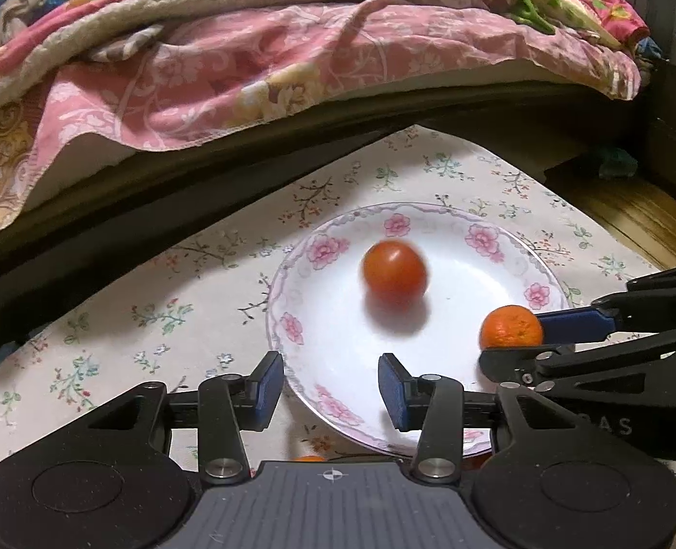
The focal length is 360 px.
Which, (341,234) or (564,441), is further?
(341,234)

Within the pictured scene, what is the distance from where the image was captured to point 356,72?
0.921ft

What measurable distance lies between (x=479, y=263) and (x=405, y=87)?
20.3 cm

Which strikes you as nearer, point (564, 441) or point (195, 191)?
point (564, 441)

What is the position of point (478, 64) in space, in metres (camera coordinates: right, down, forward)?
(0.158, -0.235, 0.335)

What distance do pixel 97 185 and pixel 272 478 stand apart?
0.265m

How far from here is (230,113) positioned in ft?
0.744

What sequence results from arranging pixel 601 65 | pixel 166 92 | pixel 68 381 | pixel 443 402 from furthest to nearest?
pixel 601 65, pixel 166 92, pixel 68 381, pixel 443 402

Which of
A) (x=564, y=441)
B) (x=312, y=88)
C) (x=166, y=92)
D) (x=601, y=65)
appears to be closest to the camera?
(x=564, y=441)

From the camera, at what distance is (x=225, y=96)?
0.225 metres

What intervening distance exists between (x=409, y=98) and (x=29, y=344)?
0.421 m

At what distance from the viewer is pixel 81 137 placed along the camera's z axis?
0.541 ft

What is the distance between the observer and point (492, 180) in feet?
1.119

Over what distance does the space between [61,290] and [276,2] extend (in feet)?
1.020

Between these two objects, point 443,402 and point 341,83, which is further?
point 341,83

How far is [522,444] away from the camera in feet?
0.206

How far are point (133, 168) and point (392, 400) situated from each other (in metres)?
0.248

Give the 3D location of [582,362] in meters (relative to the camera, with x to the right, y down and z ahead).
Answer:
(0.087, 0.031, 0.104)

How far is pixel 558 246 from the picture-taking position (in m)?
0.278

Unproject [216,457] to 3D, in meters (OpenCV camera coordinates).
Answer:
(-0.025, 0.037, 0.064)

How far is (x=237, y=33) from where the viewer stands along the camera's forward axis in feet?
0.744

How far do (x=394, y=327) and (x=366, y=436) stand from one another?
85 millimetres

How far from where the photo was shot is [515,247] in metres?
0.234
